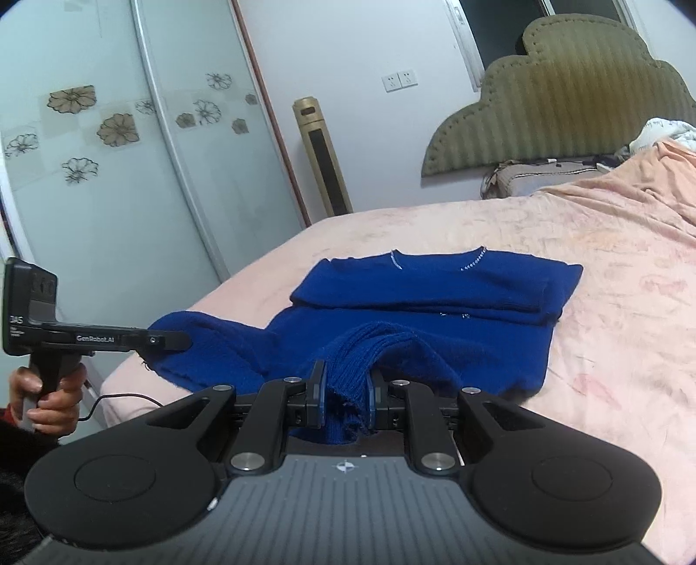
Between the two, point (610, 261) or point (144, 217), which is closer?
point (610, 261)

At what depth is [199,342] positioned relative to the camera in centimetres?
28.3

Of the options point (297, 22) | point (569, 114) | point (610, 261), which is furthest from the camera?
point (297, 22)

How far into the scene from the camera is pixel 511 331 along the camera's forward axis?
0.342 meters

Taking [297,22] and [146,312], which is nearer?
[146,312]

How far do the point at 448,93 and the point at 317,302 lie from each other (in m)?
1.435

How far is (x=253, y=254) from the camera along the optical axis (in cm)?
149.4

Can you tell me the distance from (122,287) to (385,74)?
1.560 m

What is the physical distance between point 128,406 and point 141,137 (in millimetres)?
1019

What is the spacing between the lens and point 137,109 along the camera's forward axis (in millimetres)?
911

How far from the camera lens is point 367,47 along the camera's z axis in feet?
4.480

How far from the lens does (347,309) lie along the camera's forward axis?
1.664ft

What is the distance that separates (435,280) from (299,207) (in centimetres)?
156.1

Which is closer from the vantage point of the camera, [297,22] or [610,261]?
[610,261]

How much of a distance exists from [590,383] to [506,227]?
0.455m

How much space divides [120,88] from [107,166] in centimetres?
34.3

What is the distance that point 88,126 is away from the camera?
28.84 inches

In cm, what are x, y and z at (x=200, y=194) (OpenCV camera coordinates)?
(-59.1, -39.4, 120.8)

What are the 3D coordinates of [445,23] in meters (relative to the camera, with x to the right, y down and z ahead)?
(0.521, -1.372, 1.183)

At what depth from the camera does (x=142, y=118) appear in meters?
0.940

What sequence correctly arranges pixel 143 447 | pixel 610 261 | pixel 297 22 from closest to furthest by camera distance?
1. pixel 143 447
2. pixel 610 261
3. pixel 297 22

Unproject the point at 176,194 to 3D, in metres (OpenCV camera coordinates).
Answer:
(-0.656, -0.377, 1.115)

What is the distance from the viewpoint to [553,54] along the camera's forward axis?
3.329ft
